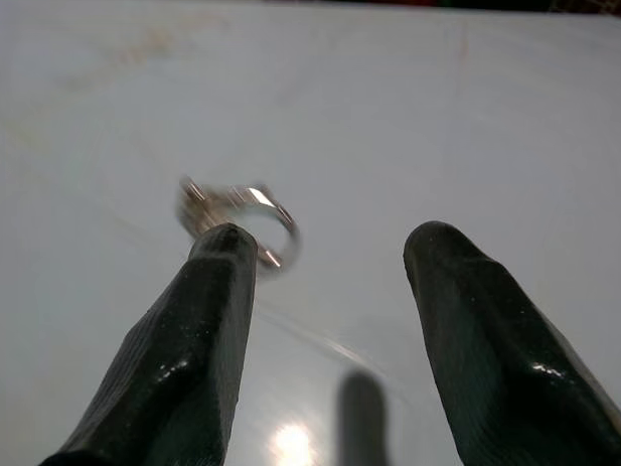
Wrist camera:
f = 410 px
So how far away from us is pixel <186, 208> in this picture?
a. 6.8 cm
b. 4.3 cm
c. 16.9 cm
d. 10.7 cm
c. 16.9 cm
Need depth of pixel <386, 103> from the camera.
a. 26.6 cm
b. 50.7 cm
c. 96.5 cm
a. 26.6 cm
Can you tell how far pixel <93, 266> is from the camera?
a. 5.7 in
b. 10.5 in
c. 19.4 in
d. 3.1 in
a. 5.7 in
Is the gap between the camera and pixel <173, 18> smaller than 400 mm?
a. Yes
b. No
a. Yes
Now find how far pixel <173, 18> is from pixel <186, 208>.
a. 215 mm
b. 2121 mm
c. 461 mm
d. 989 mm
a. 215 mm
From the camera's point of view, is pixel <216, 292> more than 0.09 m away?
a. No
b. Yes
a. No
